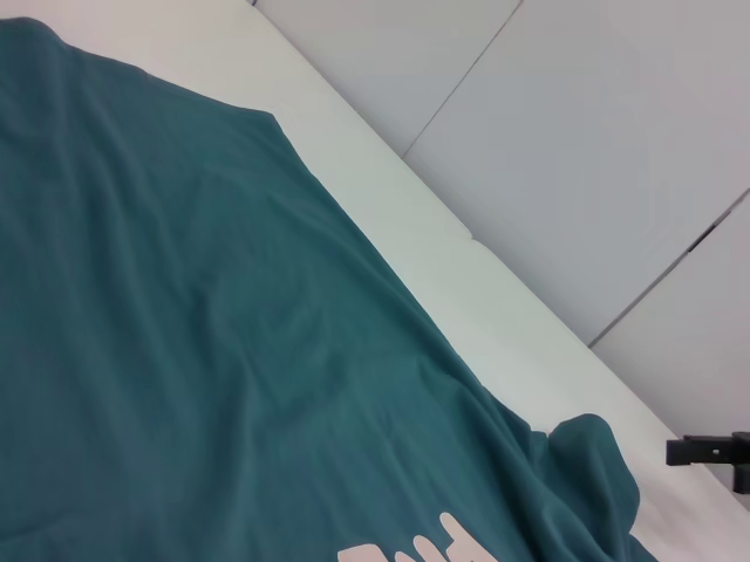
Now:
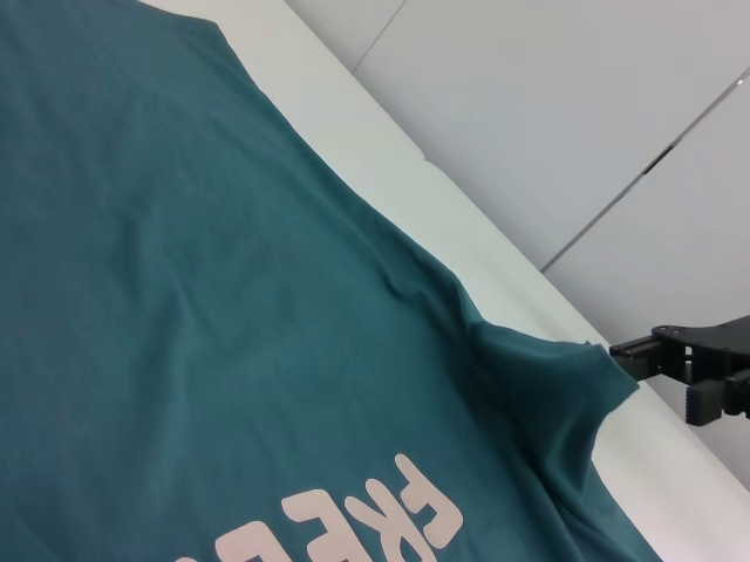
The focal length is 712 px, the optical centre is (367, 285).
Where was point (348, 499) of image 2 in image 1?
[398, 554]
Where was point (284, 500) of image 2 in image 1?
[339, 553]
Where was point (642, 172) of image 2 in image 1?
[687, 250]
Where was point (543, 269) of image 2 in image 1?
[590, 344]
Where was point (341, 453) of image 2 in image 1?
[390, 512]
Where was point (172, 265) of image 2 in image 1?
[237, 333]
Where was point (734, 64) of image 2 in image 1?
out of view
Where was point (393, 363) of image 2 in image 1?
[439, 429]
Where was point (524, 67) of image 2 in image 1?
[566, 150]
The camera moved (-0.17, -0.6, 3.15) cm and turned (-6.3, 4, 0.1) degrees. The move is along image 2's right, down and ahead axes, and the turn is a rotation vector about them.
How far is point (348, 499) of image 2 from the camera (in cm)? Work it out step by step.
In image 1: (398, 554)
Lens distortion: small
Without the rotation = (398, 554) rotated by (6.3, -4, -0.1) degrees = (348, 468)
Shift in y = 468 − 499 = -31 px
Pixels from centre = 468 − 285 = 183 px
Depth = (focal length × move down − pixels from centre × move ahead) / shift = (712 × (-0.6) − 183 × 3.15) / (-31) = (-427.2 − 576.45) / (-31) = -1003.65 / (-31) = 32.4 cm
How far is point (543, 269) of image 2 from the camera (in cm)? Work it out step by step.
In image 1: (590, 344)
Lens distortion: small
Without the rotation = (590, 344) rotated by (6.3, -4, -0.1) degrees = (536, 265)
Shift in x = 536 − 543 = -7 px, too small to triangulate
Depth ≈ 89.9 cm
